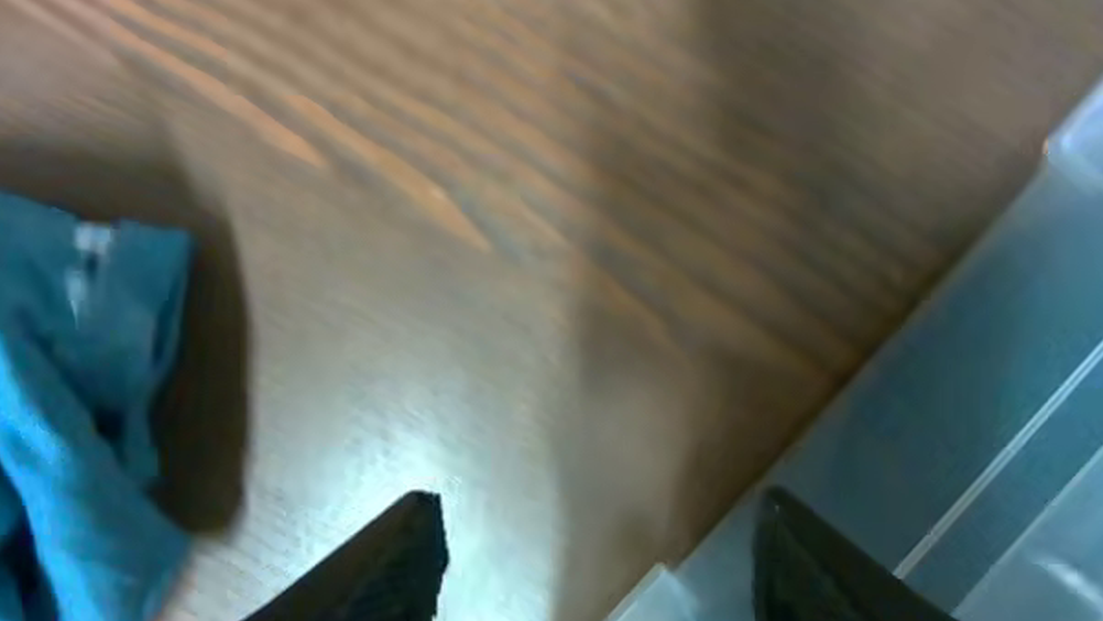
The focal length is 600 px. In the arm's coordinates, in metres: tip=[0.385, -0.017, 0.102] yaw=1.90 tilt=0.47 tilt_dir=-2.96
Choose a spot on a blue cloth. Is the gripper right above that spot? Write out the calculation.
Blue cloth: at (88, 281)
Spot straight below the gripper: (555, 407)
Error right in the image ≈ -0.149 m
Error up in the image ≈ 0.043 m
Image right, in the arm's axes = (cos(yaw), sin(yaw)) = (cos(1.90), sin(1.90)) = (-0.323, 0.946)
Image up, in the arm's axes = (-sin(yaw), cos(yaw)) = (-0.946, -0.323)
Move = error right * image right + error up * image up = -0.149 * (-0.323, 0.946) + 0.043 * (-0.946, -0.323) = (0.007, -0.155) m
New position = tip + move = (0.385, -0.017) + (0.007, -0.155) = (0.392, -0.172) m
Length of the move = sqrt(0.007^2 + (-0.155)^2) = 0.155 m
Lined up (within 0.02 m)? 0.155 >= 0.02, so no
